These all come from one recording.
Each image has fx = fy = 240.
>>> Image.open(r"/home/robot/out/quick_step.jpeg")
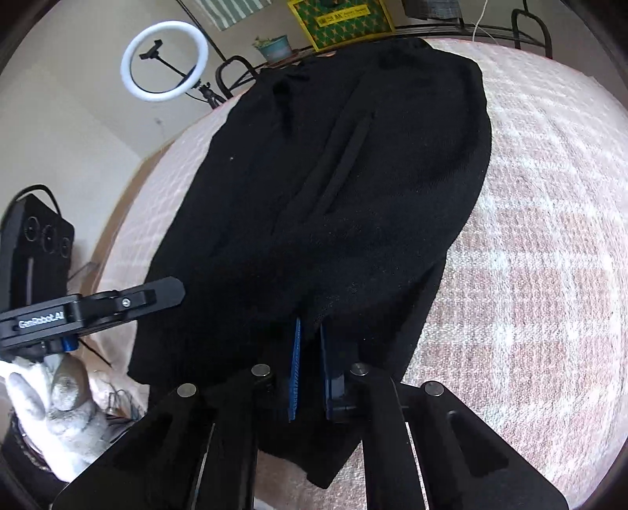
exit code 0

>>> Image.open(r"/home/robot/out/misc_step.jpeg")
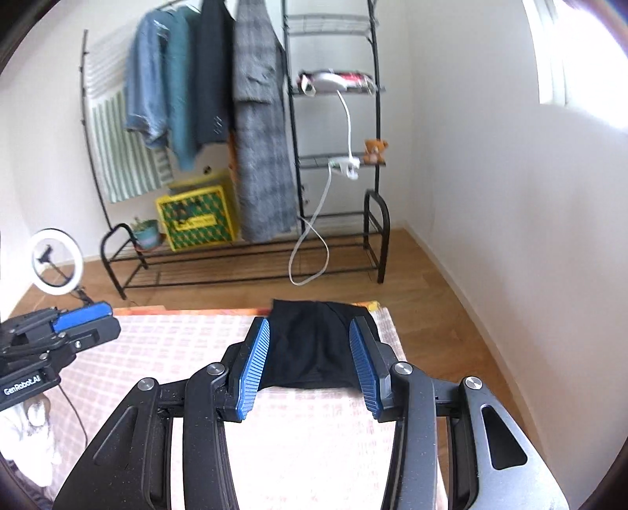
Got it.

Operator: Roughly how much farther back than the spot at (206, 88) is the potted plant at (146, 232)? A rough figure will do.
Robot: 463 mm.
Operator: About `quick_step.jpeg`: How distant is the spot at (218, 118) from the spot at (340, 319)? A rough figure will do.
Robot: 499 mm.
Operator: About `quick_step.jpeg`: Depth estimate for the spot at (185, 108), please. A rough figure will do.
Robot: 1424 mm.
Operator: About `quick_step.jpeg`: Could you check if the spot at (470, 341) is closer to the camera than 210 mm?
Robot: Yes.
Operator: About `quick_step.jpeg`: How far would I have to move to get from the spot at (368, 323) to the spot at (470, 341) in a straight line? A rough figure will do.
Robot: 51 mm.
